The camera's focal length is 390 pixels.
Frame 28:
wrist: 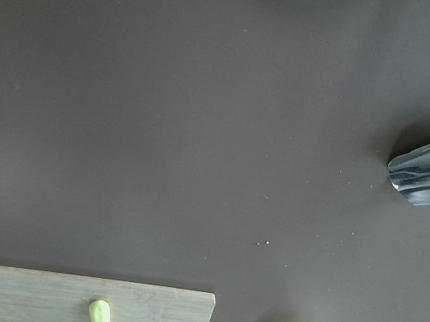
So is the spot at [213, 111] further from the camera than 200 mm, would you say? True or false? true
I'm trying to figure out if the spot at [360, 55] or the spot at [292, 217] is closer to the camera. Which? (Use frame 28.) the spot at [360, 55]
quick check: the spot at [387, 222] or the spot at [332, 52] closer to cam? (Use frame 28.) the spot at [332, 52]
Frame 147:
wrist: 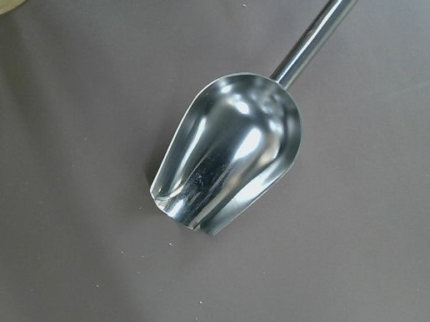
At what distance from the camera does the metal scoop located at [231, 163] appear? 326 mm
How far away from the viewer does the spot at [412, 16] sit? 364 mm
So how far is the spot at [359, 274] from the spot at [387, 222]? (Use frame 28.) 81 mm
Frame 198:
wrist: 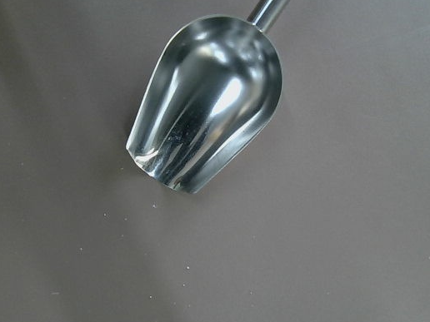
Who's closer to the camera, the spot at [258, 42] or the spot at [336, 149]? the spot at [258, 42]
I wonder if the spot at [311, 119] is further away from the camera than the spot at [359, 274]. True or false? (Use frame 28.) false
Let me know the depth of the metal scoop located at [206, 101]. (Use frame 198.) 307 mm
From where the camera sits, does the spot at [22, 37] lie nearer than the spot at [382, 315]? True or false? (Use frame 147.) true
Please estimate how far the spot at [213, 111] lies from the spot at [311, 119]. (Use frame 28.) 99 mm
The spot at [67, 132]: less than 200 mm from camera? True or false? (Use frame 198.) false
